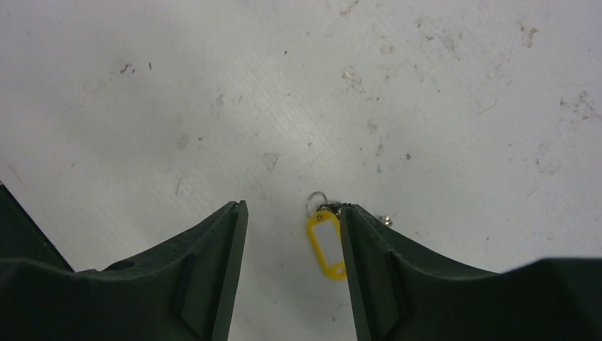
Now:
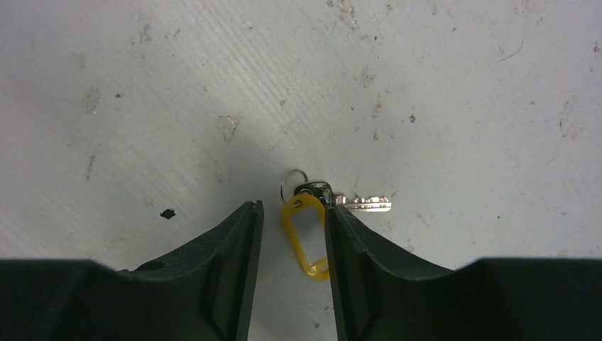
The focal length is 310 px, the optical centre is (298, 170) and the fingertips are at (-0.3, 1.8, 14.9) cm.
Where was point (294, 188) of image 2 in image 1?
[317, 206]
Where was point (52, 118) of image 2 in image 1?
[158, 153]
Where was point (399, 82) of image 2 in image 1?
[396, 129]
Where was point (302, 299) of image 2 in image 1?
[323, 296]
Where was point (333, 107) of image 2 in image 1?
[346, 148]
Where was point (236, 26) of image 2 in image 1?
[278, 93]
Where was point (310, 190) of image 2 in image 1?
[329, 207]
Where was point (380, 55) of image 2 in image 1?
[382, 110]
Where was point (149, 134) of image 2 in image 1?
[218, 165]
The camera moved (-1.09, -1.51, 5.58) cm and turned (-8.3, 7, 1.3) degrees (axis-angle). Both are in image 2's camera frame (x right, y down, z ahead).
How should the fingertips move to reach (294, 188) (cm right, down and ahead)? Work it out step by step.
Match in image 1: (317, 206)
Lens distortion: small
Corrected for the turn = (317, 206) rotated by (8.3, -7, -1.3) degrees = (279, 161)
Disparity in y = 161 - 188 = -27 px
Pixels from centre = 161 - 170 = -9 px
Depth = (focal length * move down - pixels from centre * move ahead) / disparity = (310 * (-1.51) - (-9) * 5.58) / (-27) = (-468.1 - (-50.22)) / (-27) = -417.88 / (-27) = 15.5 cm
Right of the camera = (x - centre x) * depth / focal length = (294 - 298) * 15.5 / 310 = -0.2 cm
Down from the camera = (y - centre y) * depth / focal length = (188 - 170) * 15.5 / 310 = 0.9 cm
From the fingertips = (right, down, depth) - fingertips = (-0.2, 0.9, 15.5) - (-0.3, 1.8, 14.9) = (0.1, -0.9, 0.6) cm
If I closed now, would that point be between the fingertips? maybe
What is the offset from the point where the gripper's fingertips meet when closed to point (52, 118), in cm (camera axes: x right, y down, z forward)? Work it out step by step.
Match in image 1: (158, 153)
Lens distortion: small
Corrected for the turn = (158, 153) rotated by (8.3, -7, -1.3) degrees = (105, 108)
Disparity in x = 105 - 52 = 53 px
Pixels from centre = 105 - 298 = -193 px
Depth = (focal length * move right - pixels from centre * move ahead) / disparity = (310 * (-1.09) - (-193) * 5.58) / 53 = (-337.9 - (-1076.94)) / 53 = 739.04 / 53 = 13.9 cm
Right of the camera ~ -11.2 cm
Down from the camera ~ -2.4 cm
From the fingertips = (right, down, depth) - fingertips = (-11.2, -2.4, 13.9) - (-0.3, 1.8, 14.9) = (-10.9, -4.2, -1.0) cm
If I closed now, would that point be between the fingertips? no
